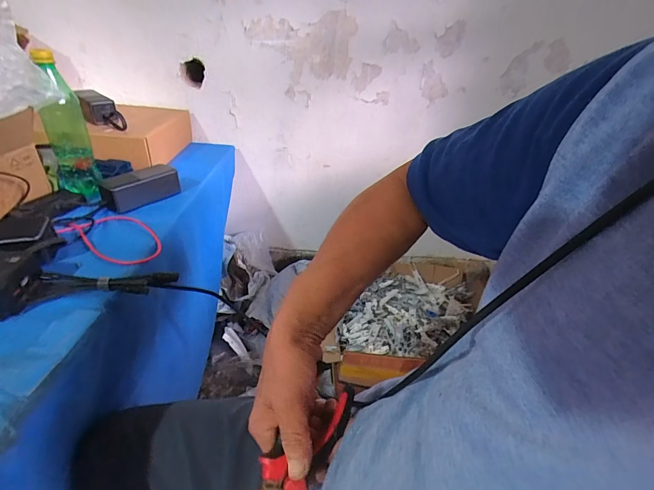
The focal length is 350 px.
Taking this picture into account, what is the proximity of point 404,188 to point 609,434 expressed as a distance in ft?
0.873

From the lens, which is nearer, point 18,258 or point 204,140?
point 18,258

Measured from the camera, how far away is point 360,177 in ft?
3.371

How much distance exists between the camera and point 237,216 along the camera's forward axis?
1045mm

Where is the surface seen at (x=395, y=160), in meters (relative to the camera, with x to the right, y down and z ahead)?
(0.197, -0.243, 1.006)

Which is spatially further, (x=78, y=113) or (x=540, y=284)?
(x=78, y=113)

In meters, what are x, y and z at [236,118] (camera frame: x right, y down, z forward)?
(-0.242, -0.339, 0.933)

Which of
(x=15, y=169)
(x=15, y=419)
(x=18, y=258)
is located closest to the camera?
(x=15, y=419)

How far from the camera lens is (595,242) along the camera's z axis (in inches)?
7.34

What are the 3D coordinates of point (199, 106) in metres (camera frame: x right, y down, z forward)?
(-0.331, -0.361, 0.909)

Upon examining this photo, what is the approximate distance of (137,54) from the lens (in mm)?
856

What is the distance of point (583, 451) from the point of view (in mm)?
161

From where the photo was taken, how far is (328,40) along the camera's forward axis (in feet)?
2.638

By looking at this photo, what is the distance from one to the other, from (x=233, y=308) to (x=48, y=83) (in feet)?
2.243

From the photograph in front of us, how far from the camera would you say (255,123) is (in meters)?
0.946

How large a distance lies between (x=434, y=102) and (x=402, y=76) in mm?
106

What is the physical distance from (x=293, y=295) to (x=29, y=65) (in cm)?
55.7

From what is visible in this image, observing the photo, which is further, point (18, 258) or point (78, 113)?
point (78, 113)

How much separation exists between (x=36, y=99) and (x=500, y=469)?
28.01 inches

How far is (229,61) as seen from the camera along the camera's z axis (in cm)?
86.1

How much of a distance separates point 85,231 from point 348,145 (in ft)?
2.107

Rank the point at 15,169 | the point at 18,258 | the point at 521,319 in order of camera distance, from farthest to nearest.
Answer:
the point at 15,169, the point at 18,258, the point at 521,319

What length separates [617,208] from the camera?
0.587ft
